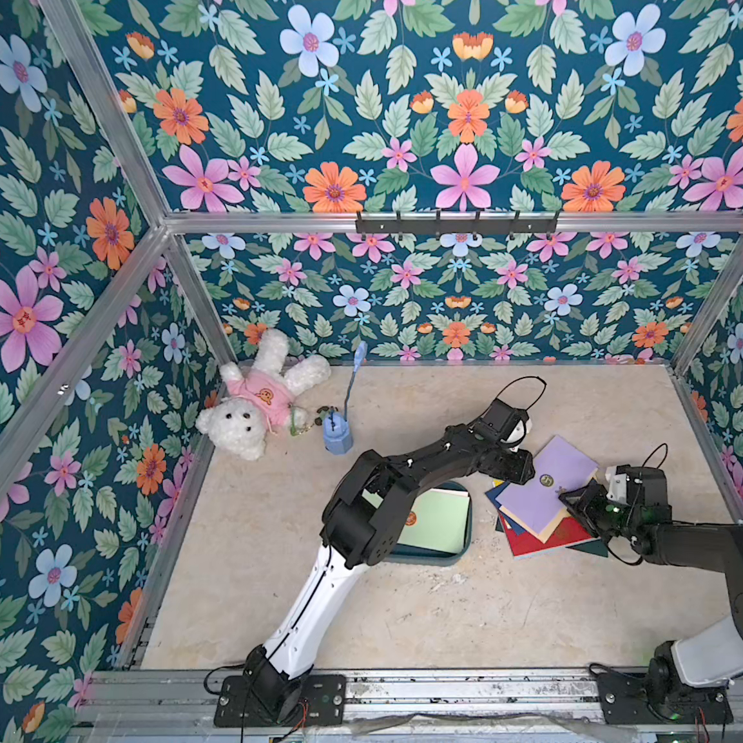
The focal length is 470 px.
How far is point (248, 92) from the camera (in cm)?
77.8
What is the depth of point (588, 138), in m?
0.841
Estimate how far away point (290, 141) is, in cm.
84.0
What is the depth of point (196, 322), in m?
1.122
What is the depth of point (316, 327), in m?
1.177
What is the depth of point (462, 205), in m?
0.937
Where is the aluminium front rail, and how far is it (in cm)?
(533, 713), 74.5 cm
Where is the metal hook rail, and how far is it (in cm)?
(475, 225), 93.9 cm
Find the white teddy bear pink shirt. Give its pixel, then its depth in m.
(252, 405), 1.019 m
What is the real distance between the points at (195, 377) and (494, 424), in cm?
73.9
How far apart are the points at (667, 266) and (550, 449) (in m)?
0.482
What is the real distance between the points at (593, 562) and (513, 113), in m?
0.821
